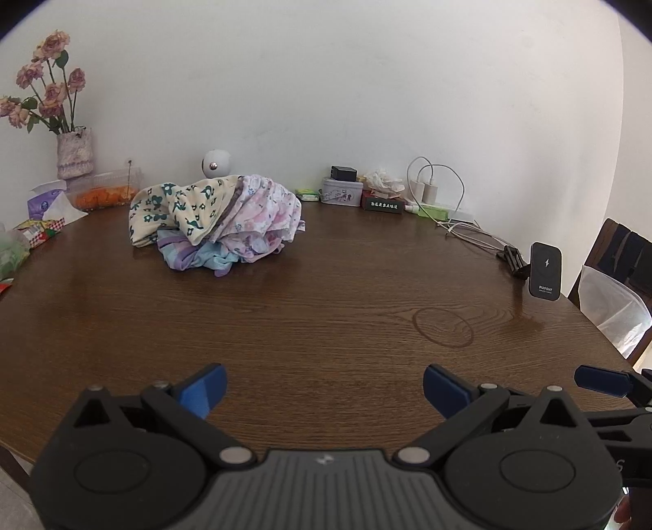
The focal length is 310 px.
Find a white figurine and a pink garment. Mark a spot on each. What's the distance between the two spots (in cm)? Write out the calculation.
White figurine: pixel (216, 162), depth ≈ 65.9 cm
Pink garment: pixel (263, 217), depth ≈ 37.2 cm
Gap in the image plane ≈ 29.6 cm
Depth gap = 65.9 - 37.2 = 28.7 cm
Straight-line distance = √(gap in the image plane² + depth gap²) = √(29.6² + 28.7²) = 41.2 cm
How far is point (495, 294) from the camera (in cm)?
42.3
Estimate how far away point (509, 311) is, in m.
0.382
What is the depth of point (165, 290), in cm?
33.7
